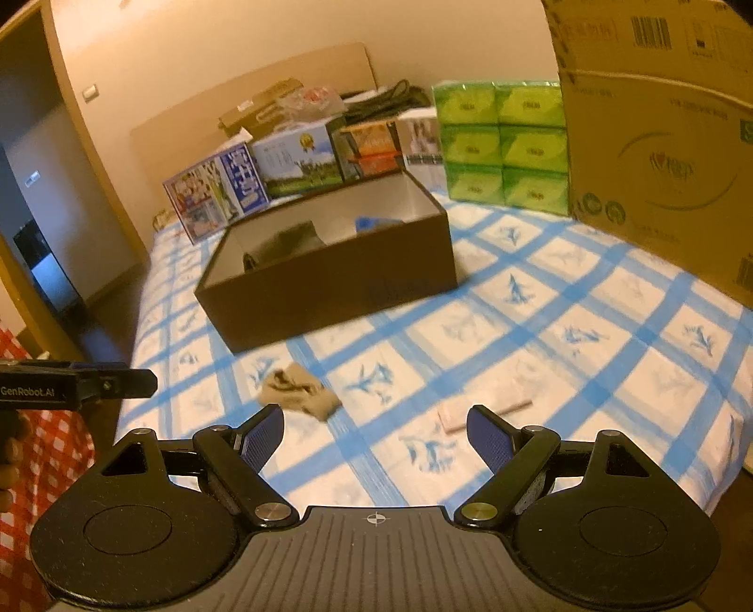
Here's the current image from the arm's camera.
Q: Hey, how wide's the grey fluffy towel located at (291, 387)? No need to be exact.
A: 5 cm
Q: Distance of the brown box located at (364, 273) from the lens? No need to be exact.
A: 44 cm
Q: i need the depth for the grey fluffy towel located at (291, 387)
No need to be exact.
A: 39 cm
